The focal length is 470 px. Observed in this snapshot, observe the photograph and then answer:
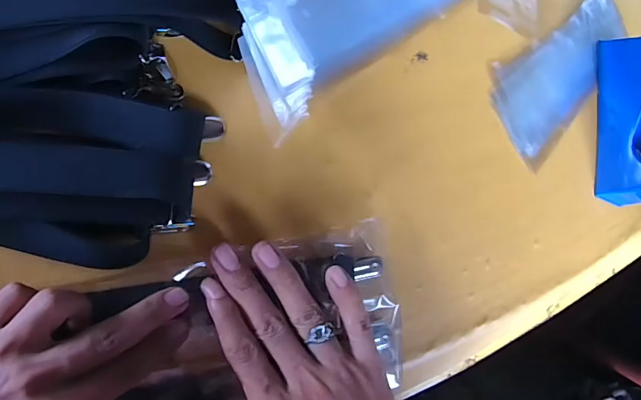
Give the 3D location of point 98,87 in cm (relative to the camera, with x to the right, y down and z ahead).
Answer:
(-12.0, -6.3, 23.0)

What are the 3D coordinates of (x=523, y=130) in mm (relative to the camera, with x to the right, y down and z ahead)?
(174, -54, 364)

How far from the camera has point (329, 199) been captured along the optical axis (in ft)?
0.98

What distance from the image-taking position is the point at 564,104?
38.7cm

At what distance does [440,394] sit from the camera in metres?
1.21

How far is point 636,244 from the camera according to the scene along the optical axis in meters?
0.51

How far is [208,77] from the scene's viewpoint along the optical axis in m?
0.27

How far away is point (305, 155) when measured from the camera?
11.57 inches

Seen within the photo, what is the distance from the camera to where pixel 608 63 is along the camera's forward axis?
0.41m

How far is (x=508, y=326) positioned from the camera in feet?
1.36

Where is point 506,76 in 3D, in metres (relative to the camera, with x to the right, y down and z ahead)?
(0.160, -0.098, 0.359)

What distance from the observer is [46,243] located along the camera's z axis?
0.22 metres
